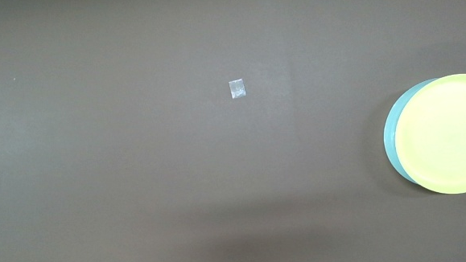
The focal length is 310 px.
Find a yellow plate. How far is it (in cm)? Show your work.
Location: (440, 136)
Opposite edges: (440, 78), (440, 192)
Span in pixels = 192 - 78 = 114 px
Real span ≈ 18.2 cm
Distance from the camera = focal length · real span / span in pixels = 310 · 18.2 / 114 = 49.5 cm
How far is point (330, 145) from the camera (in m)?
0.54
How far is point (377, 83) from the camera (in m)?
0.52
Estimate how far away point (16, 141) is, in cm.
59.4
